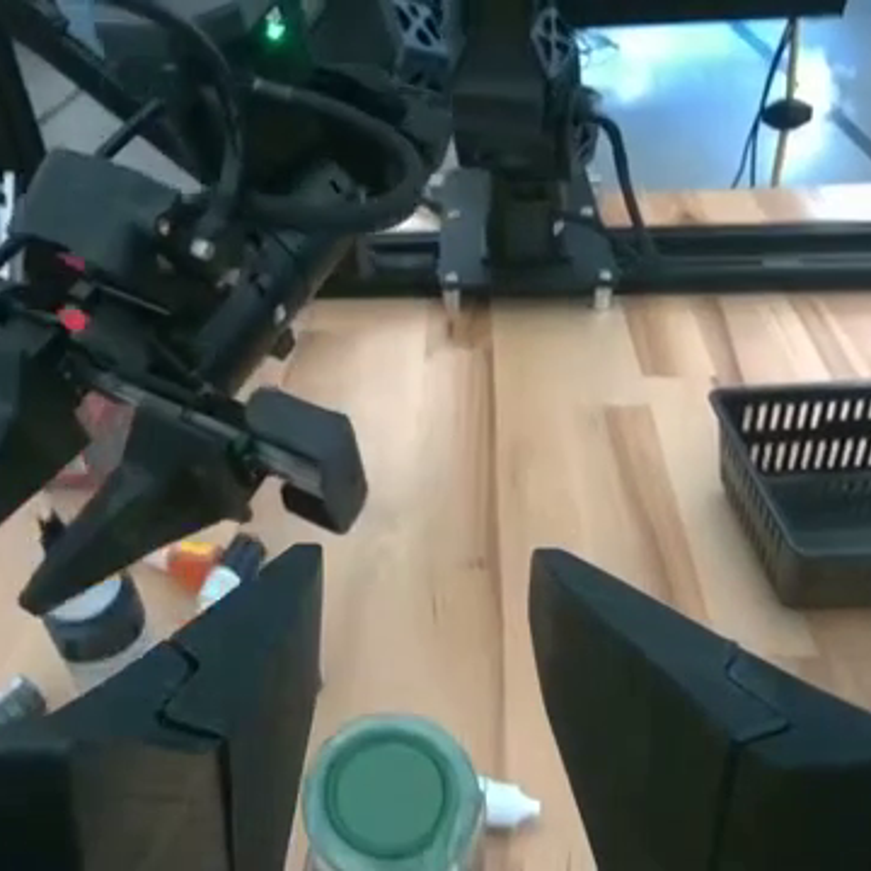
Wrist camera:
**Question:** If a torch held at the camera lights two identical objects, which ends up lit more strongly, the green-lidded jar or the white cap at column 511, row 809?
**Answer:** The green-lidded jar.

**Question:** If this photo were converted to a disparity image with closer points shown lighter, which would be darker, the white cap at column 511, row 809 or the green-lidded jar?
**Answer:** The white cap.

